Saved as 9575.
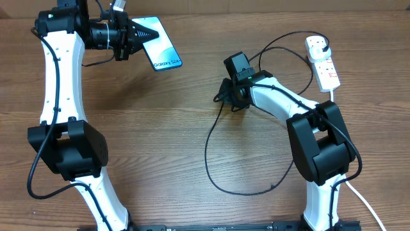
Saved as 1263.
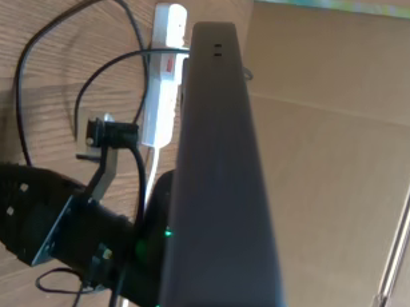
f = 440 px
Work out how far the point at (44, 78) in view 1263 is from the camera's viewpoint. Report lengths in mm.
433 millimeters.
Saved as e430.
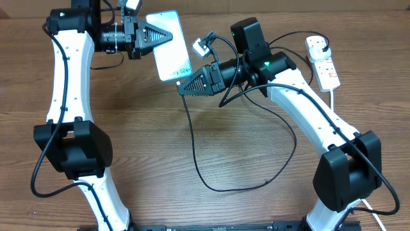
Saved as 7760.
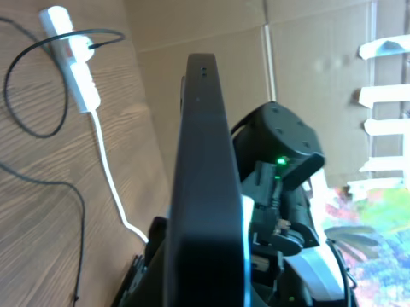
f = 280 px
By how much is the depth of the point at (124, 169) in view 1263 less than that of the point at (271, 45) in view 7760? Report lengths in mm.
255 millimeters.
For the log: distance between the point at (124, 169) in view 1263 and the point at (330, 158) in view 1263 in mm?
530 millimeters.
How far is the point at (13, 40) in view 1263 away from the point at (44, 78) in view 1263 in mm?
54 millimeters.
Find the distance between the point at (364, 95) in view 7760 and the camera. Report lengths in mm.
910 millimeters.
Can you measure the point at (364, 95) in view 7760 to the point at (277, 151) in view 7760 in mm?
843 millimeters.
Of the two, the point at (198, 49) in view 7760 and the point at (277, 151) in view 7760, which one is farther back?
The point at (198, 49) in view 7760.
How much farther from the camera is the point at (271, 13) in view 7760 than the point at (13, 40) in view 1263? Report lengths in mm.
463 millimeters.
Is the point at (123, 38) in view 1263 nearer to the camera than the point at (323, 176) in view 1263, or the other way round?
The point at (123, 38) in view 1263.
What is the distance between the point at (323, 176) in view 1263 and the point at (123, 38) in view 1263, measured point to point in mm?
604 millimeters.
